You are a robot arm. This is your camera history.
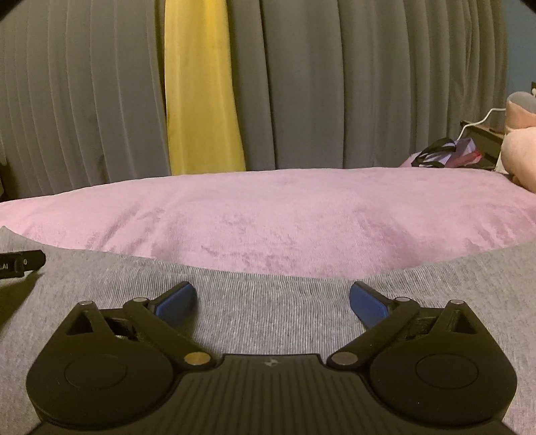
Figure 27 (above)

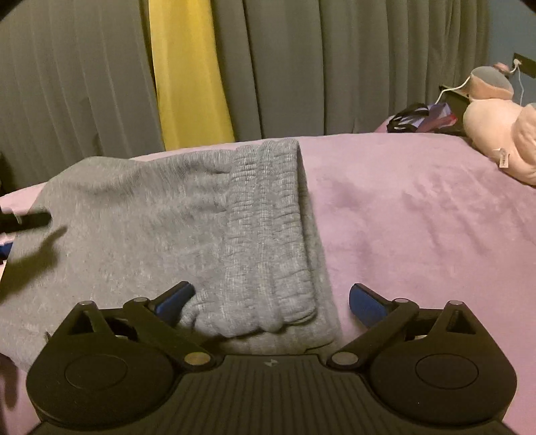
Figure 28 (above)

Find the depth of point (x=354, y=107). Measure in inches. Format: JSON {"estimate_in": 41.0}
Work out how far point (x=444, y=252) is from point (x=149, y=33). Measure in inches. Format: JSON {"estimate_in": 45.2}
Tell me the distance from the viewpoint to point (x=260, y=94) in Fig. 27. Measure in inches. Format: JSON {"estimate_in": 33.4}
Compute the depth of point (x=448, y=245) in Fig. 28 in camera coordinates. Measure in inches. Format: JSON {"estimate_in": 8.2}
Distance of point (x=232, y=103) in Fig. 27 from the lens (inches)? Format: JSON {"estimate_in": 33.4}
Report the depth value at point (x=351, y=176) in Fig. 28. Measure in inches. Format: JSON {"estimate_in": 12.3}
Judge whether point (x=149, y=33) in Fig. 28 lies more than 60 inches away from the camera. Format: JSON {"estimate": false}
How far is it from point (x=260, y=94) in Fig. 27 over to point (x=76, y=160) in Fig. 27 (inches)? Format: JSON {"estimate_in": 37.0}
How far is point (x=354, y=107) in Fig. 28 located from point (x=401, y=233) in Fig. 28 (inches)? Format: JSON {"estimate_in": 41.0}
